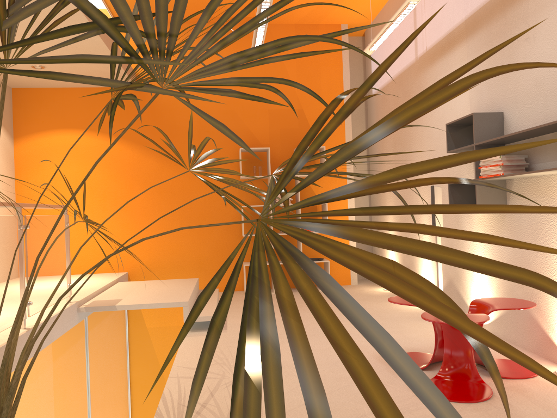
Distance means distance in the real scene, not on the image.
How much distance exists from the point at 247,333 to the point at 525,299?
3493 mm

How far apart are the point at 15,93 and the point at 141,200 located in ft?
7.32

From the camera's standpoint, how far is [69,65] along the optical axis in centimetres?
573

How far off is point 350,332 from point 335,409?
1713mm

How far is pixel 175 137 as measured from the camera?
6.85m

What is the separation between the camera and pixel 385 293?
6331mm

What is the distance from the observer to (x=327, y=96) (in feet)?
23.2

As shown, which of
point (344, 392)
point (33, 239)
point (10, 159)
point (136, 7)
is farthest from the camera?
point (10, 159)

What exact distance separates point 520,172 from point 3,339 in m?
3.74

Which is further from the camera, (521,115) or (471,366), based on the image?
(521,115)

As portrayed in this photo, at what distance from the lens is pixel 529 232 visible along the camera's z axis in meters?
3.57

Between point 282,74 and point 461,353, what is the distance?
5000mm

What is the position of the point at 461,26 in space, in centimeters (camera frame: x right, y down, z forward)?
(169, -169, 446)

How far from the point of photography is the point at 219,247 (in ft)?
22.6

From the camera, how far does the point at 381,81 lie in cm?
679

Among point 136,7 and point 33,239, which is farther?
point 33,239

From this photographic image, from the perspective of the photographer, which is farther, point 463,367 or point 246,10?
point 463,367

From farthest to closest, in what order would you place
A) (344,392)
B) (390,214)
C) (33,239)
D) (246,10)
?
(33,239)
(344,392)
(246,10)
(390,214)

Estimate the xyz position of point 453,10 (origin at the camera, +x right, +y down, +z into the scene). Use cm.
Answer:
(167, -189, 460)

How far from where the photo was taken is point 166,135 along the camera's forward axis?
2533 mm

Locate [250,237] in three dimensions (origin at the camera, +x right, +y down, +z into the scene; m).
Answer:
(-0.05, 0.05, 0.89)

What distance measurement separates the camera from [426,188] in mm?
5369

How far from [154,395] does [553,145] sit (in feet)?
19.3
